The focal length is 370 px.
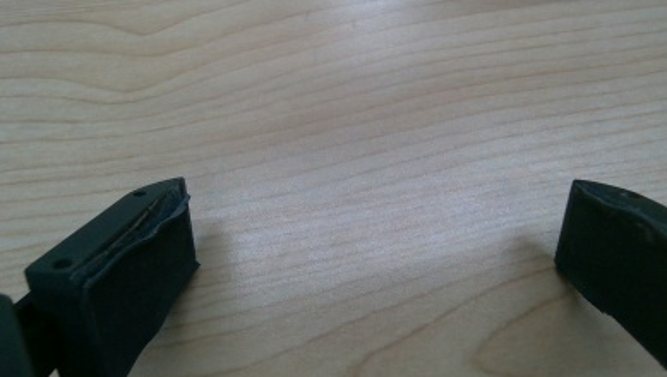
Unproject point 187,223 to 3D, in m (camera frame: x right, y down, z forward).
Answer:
(-0.032, 0.008, 0.081)

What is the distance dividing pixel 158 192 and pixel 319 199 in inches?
1.68

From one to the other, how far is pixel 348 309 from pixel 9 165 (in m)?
0.11

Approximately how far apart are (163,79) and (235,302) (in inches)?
3.04

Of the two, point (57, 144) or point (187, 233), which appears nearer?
point (187, 233)

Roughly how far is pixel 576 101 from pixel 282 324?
0.364 ft

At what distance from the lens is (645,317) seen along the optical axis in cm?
6.4

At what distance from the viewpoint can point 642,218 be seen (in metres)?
0.06

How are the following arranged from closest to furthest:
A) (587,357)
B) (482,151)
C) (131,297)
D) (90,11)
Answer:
(131,297) → (587,357) → (482,151) → (90,11)

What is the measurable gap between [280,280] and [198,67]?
7.7 centimetres

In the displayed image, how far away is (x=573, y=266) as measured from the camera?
0.267 ft

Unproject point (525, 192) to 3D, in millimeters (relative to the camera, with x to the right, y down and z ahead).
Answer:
(54, 1, 104)

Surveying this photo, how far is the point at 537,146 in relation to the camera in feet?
0.36

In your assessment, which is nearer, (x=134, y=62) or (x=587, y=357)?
(x=587, y=357)

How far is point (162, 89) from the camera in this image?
120mm

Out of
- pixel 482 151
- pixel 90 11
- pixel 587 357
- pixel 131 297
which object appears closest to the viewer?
pixel 131 297

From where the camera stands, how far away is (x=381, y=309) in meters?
0.09

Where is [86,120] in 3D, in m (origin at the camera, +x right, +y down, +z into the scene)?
(-0.077, -0.021, 0.116)

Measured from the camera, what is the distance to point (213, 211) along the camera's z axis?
4.08 inches

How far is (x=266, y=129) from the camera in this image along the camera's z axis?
11.4 cm

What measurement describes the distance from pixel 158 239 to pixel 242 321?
0.03m

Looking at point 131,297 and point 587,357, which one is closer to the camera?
point 131,297

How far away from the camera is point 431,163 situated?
0.11m
